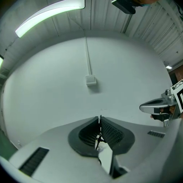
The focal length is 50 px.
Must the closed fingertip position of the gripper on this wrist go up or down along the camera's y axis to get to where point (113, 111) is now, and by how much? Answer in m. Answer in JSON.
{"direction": "down", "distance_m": 0.123}

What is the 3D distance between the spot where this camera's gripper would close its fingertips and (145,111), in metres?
0.17

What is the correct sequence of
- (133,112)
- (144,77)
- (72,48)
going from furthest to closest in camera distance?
(72,48) > (144,77) > (133,112)

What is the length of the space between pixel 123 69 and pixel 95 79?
341mm

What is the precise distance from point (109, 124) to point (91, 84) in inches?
15.78

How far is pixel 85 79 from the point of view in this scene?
0.45m

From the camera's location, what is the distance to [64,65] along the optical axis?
0.55 metres

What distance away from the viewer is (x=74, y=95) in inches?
18.49

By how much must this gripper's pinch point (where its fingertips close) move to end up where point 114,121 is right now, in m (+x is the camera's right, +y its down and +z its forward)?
(0.016, 0.000, -0.028)

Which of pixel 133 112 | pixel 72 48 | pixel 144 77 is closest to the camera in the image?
pixel 133 112

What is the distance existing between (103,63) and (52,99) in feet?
2.12

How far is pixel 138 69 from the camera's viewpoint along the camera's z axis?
1.654 feet

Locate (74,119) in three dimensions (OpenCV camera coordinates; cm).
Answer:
(-15.1, 23.4, 42.5)

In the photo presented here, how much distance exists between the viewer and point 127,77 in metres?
0.48

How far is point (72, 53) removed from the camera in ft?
1.92

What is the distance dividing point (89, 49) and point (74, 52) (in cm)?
19.8

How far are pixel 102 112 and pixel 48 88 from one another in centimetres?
57.9

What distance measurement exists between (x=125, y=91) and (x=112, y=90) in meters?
0.13

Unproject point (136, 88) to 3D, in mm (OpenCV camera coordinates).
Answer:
(478, -36, 455)

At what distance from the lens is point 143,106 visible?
0.454ft

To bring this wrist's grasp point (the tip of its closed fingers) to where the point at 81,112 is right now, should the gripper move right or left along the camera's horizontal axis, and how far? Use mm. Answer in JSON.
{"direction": "left", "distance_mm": 106}

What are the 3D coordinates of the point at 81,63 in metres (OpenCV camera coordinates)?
(-0.110, -0.299, 0.539)

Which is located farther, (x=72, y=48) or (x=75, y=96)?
(x=72, y=48)

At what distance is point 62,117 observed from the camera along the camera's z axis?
1.421 feet

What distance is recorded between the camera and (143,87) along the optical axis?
17.75 inches

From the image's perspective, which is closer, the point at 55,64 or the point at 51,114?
the point at 51,114

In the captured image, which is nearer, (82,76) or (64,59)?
(82,76)
